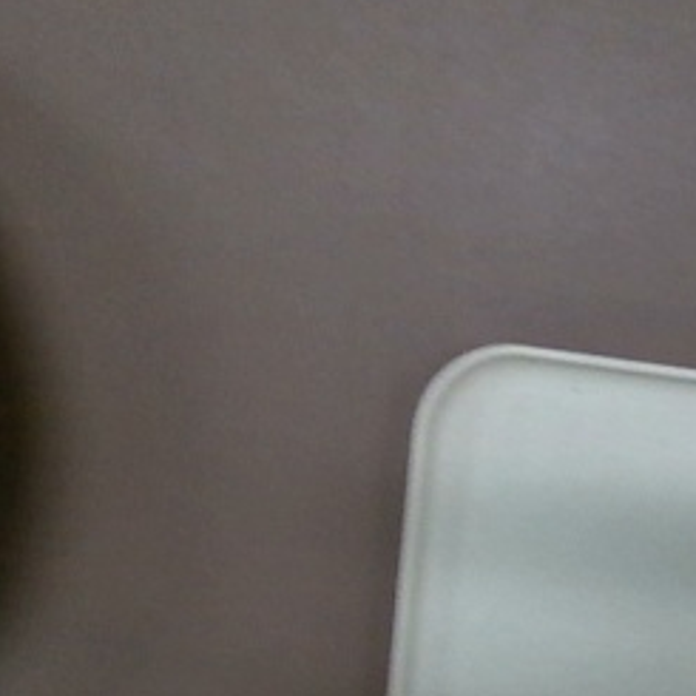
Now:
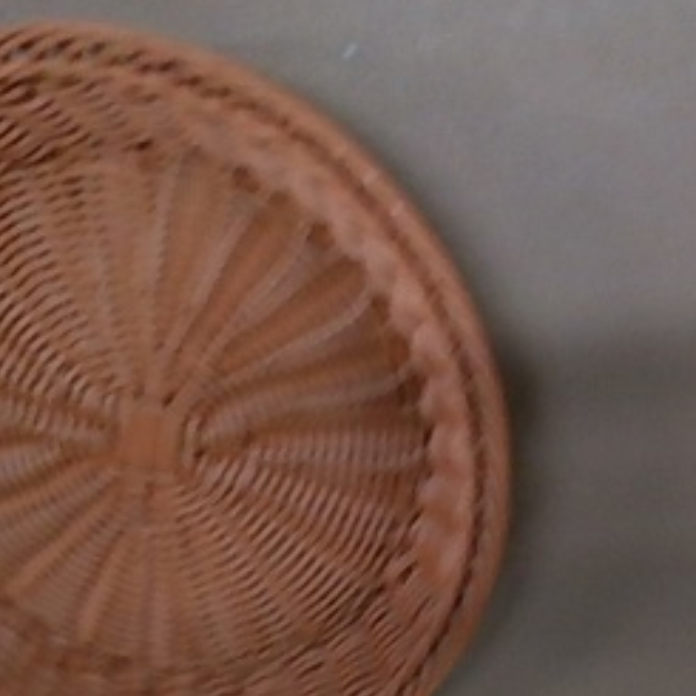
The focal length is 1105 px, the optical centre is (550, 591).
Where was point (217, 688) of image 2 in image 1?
out of view
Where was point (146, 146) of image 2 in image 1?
out of view
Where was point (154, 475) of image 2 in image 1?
out of view
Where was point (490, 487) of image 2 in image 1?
out of view
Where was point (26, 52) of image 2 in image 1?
out of view
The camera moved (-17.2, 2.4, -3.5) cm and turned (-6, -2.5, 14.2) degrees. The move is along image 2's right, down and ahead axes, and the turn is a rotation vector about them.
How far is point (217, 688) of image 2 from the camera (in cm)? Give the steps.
Same point in image 1: out of view, so can't triangulate
Depth by eye ≈ 48.0 cm
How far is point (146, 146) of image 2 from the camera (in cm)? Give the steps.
Same point in image 1: out of view, so can't triangulate
Depth by eye ≈ 40.1 cm
